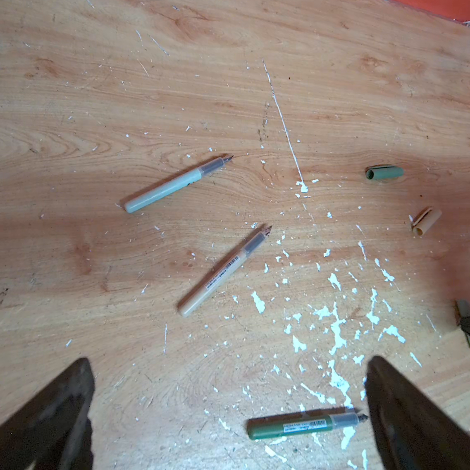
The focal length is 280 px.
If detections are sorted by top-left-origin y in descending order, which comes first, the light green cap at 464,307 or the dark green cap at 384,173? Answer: the light green cap
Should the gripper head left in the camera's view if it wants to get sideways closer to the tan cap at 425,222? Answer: no
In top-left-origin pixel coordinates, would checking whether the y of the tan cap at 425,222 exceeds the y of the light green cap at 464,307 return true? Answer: no
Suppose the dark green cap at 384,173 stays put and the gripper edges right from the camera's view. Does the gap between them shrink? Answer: yes
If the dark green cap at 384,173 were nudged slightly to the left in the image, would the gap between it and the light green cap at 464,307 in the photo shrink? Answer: no
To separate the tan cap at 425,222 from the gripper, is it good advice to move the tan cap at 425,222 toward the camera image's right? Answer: yes
